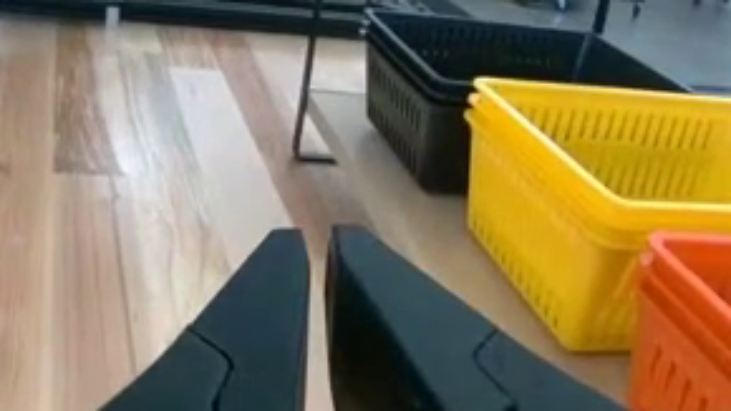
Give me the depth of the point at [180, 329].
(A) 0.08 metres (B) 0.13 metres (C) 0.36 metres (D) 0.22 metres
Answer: C
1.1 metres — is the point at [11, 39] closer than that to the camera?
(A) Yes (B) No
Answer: A
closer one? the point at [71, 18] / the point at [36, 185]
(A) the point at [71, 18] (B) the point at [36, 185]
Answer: B
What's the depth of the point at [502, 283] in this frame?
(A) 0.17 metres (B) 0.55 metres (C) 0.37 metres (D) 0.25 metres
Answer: C
